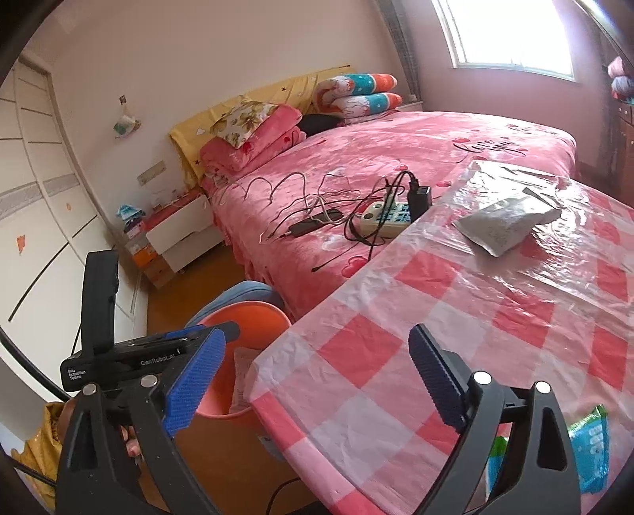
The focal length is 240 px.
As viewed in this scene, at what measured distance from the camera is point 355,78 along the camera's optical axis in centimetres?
155.3

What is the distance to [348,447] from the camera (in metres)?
0.14

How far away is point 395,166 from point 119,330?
5.242 feet

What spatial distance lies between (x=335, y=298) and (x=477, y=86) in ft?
9.24

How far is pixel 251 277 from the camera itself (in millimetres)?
956

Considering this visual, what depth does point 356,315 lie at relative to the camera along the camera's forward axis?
229 millimetres

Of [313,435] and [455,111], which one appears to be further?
[455,111]

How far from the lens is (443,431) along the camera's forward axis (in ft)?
0.40

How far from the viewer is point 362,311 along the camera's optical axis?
230mm

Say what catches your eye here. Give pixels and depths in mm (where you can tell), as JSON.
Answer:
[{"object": "blue-green packet", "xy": [591, 440]}, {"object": "grey pouch", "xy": [503, 226], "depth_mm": 214}]

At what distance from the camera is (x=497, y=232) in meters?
0.22

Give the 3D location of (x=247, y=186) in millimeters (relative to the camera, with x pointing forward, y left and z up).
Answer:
(1124, 349, 371)

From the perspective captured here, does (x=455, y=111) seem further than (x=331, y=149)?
Yes

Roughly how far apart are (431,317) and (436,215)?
0.568 feet

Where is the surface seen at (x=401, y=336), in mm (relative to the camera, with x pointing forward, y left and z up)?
(195, -71, -63)

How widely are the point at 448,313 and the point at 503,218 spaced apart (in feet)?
0.46

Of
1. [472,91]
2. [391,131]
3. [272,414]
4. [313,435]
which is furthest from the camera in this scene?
[472,91]

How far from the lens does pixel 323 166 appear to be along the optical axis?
3.318 feet
